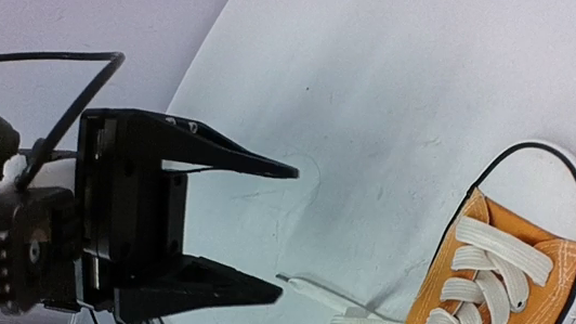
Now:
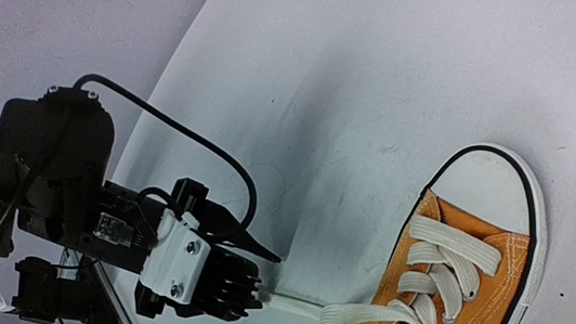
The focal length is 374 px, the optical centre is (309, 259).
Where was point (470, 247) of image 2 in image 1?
[520, 254]
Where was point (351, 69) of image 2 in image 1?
[390, 57]
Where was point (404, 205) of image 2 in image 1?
[447, 203]
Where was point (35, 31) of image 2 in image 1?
[61, 19]
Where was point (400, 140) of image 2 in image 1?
[443, 133]
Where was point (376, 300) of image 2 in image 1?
[415, 308]
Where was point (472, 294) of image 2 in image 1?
[520, 304]
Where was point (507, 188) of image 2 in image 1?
[560, 190]
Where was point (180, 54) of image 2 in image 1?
[211, 41]
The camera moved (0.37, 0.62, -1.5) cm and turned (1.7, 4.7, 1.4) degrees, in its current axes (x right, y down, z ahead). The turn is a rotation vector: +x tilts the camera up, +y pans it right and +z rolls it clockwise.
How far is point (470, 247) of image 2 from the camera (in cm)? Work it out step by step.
In image 1: (520, 254)
Lens distortion: too large to triangulate
Depth by eye ~ 17.5 cm
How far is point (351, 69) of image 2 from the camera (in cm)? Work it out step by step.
In image 1: (390, 57)
Lens distortion: too large to triangulate
Depth by eye ~ 31.1 cm
